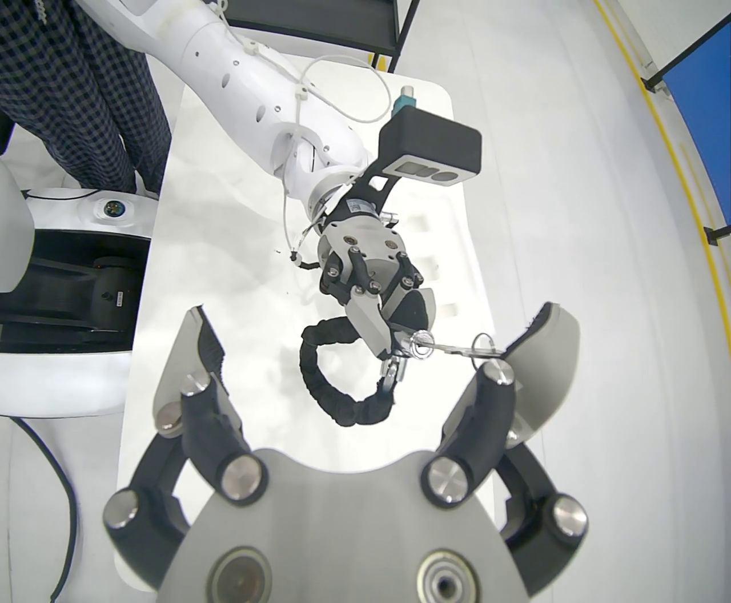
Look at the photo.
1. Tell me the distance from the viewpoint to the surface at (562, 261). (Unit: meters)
Its depth is about 1.351 meters.
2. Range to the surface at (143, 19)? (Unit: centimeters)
The surface at (143, 19) sits about 26.0 centimeters away.
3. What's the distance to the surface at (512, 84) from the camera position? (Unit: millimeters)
About 1575 millimeters from the camera.
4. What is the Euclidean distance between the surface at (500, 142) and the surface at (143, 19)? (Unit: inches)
About 64.5 inches apart.
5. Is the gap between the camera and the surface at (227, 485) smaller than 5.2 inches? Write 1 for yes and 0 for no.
1
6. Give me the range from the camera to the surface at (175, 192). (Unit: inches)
Close to 18.7 inches.
